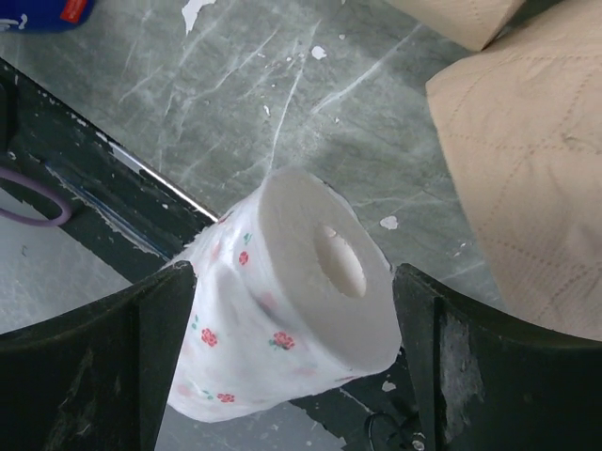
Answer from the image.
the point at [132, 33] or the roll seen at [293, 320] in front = the roll seen at [293, 320]
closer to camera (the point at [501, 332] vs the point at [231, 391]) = the point at [501, 332]
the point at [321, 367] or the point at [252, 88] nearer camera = the point at [321, 367]
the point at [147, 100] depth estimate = 10.3 inches
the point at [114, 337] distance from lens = 3.3 inches
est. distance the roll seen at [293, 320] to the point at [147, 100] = 7.9 inches
